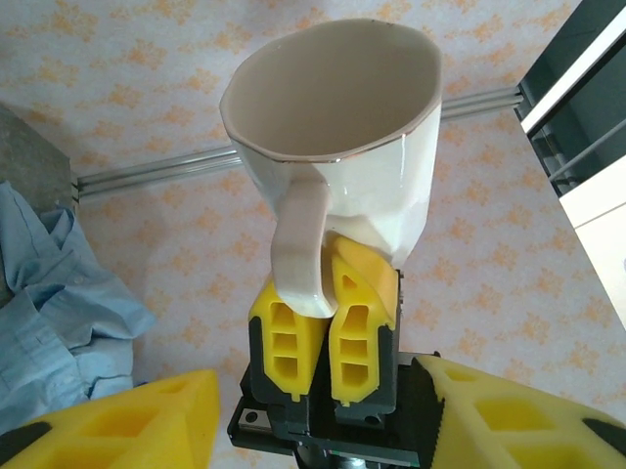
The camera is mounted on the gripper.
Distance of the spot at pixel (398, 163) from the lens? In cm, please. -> 12.8 cm
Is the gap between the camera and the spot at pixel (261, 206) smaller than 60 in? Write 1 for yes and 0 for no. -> 1
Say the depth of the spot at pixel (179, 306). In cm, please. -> 72.8 cm
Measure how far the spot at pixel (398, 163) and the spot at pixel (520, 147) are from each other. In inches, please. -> 33.1 in
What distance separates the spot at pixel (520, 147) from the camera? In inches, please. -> 32.6 in
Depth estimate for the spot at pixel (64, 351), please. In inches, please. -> 16.4 in
